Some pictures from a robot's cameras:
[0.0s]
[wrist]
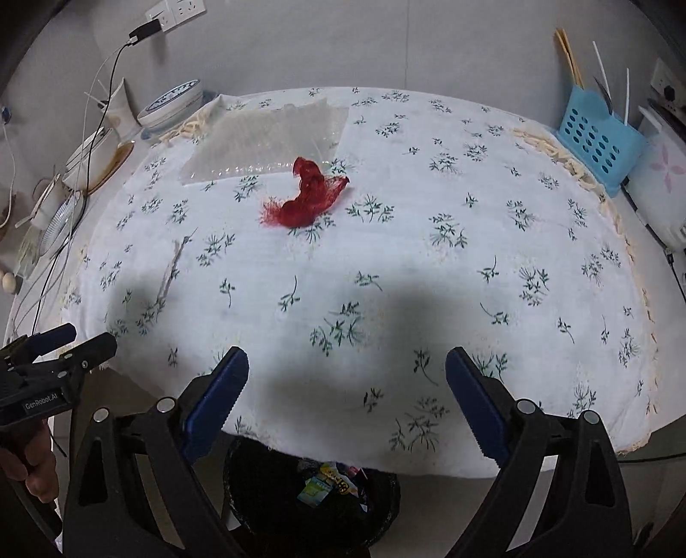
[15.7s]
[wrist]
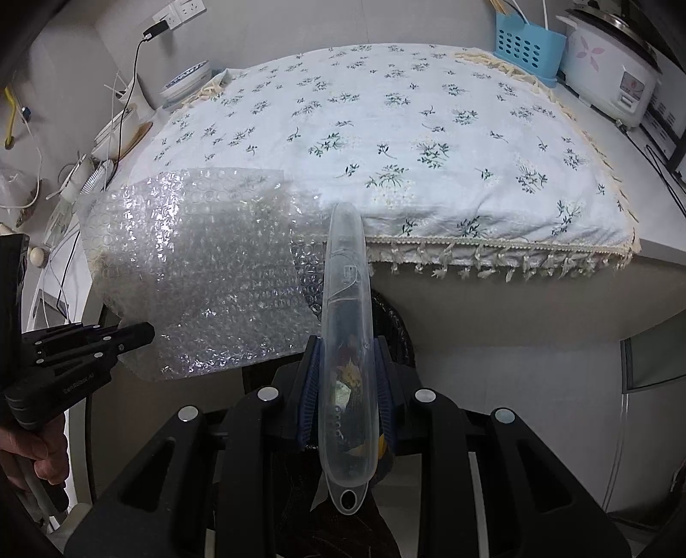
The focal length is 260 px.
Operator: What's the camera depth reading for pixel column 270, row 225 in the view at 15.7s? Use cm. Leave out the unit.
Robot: 23.3
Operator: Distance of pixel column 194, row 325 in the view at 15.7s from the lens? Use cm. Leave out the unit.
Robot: 19.4
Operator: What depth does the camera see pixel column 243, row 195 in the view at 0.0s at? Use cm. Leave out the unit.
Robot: 27.8
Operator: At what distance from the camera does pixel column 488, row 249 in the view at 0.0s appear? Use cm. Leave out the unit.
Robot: 22.4
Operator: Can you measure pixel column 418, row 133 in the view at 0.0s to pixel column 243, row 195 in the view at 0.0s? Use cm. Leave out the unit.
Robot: 24.4
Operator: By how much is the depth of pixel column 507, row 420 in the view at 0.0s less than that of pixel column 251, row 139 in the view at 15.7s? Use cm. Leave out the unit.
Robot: 25.3
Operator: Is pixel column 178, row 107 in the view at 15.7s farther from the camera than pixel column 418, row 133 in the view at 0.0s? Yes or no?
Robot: yes
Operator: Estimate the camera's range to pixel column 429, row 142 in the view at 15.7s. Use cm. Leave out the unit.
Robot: 25.3
